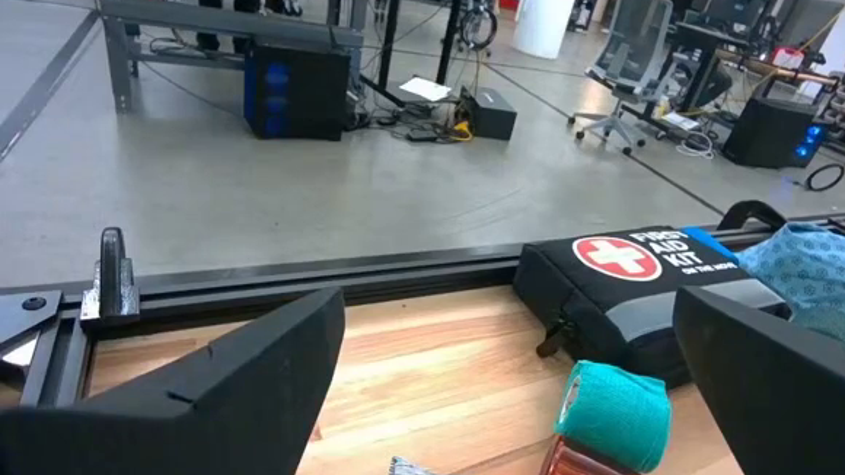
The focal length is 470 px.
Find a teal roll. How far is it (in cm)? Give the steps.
Position in the image: (614, 418)
Endpoints: (565, 400), (669, 432)
Size in pixels = √((669 - 565)² + (432 - 400)²) = 109 px
Actual size ≈ 5.6 cm
Depth = focal length × actual size / size in pixels = 470 × 5.6 / 109 = 24.1 cm
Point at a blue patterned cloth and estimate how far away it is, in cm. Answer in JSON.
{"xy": [810, 262], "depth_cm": 44.1}
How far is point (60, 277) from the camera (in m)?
1.40
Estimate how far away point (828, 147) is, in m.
5.44
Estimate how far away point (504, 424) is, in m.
0.28
